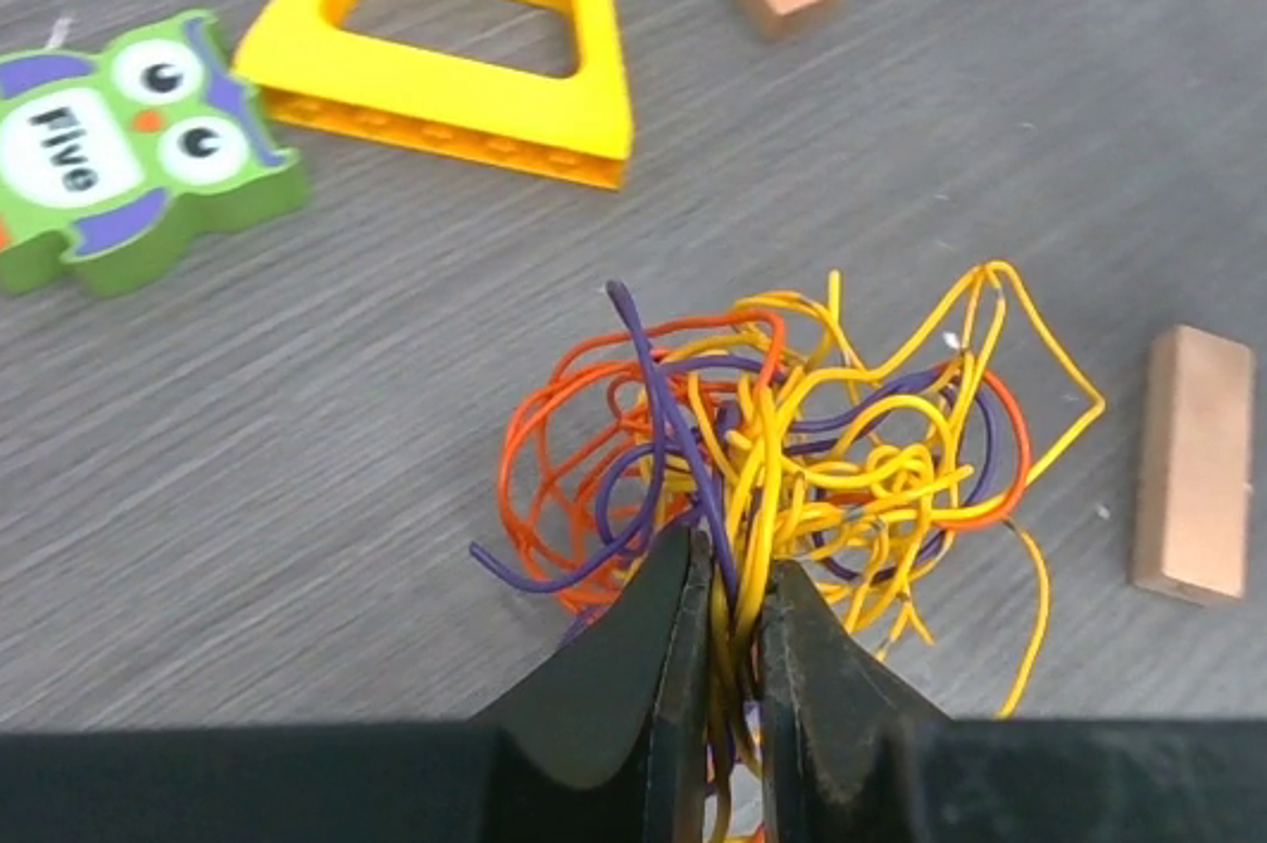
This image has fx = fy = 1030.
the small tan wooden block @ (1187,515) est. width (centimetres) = 3
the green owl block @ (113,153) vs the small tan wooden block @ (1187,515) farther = small tan wooden block
